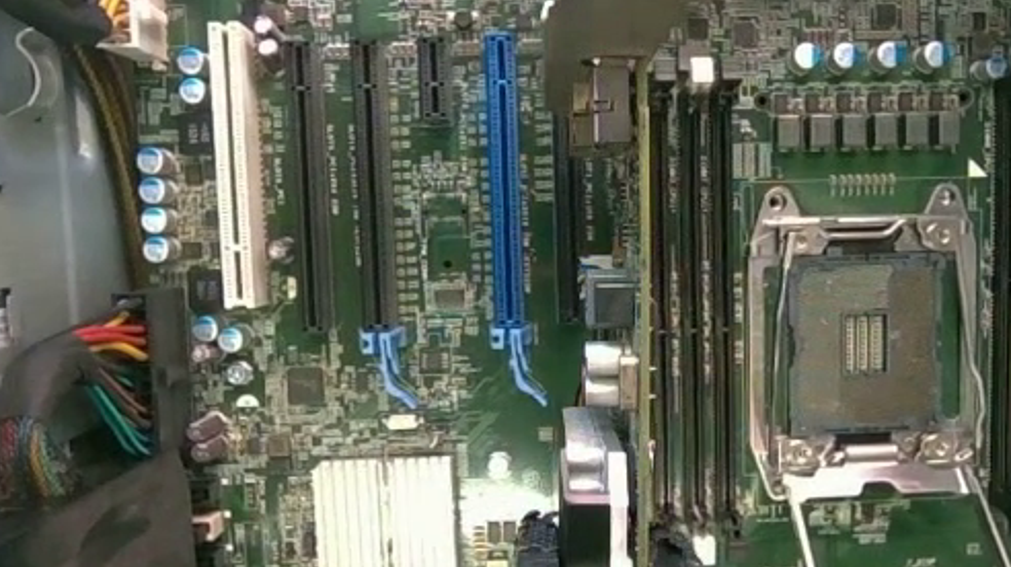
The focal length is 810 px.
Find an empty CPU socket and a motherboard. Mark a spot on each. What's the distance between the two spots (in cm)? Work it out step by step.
Empty CPU socket: pixel (872, 344), depth ≈ 26.8 cm
Motherboard: pixel (416, 418), depth ≈ 26.5 cm
Gap across the image ≈ 15.3 cm
Depth gap = 26.8 − 26.5 = 0.3 cm
Distance = √(gap across the image² + depth gap²) = √(15.3² + 0.3²) = 15.3 cm
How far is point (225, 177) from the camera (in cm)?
24.6
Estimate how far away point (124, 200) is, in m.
0.252
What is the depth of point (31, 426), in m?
0.193
